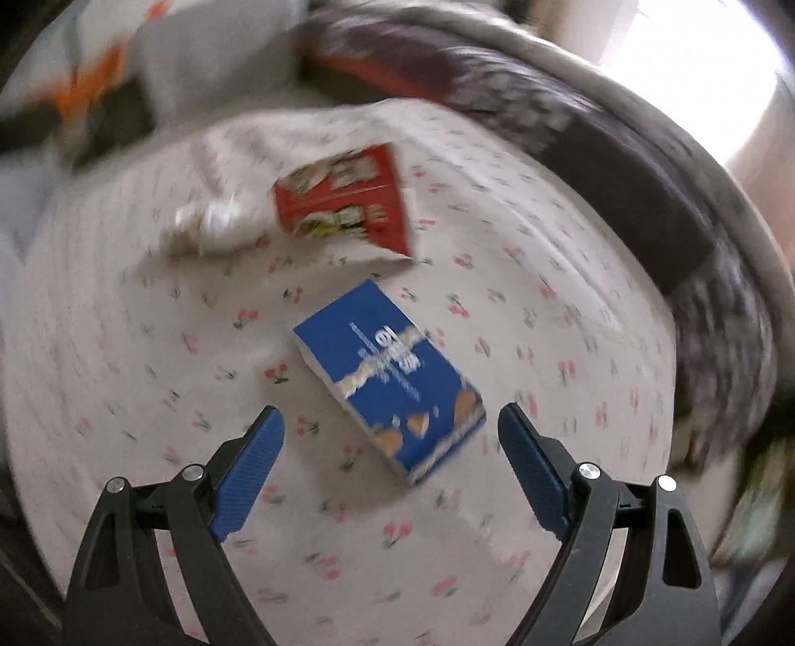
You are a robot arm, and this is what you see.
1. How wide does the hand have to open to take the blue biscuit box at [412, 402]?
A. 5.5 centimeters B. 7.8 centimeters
A.
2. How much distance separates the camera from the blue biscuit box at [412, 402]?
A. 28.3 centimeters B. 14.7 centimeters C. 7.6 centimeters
B.
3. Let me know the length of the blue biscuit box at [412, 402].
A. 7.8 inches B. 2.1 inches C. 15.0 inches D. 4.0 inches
D.
